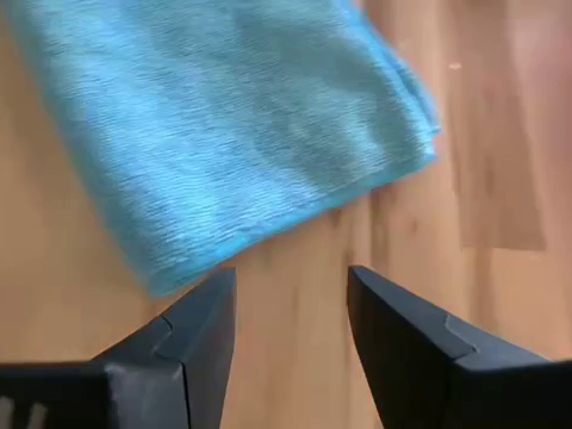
- Gripper needs to go left or right to reach the towel seen at x=241, y=107? Use a full sentence.
- With respect to the fingers, the towel seen at x=241, y=107 is located on the left.
- Would a 6cm advance of the TCP along its approach vector fall short of the towel seen at x=241, y=107? Write 1 for yes and 0 for no.
- 1
- What's the image-vertical offset of the towel seen at x=241, y=107 from the gripper's line in the wrist camera? Round it. Use a full sentence.
- From the hand camera's perspective, the towel seen at x=241, y=107 is offset from the gripper centerline by 4cm up.
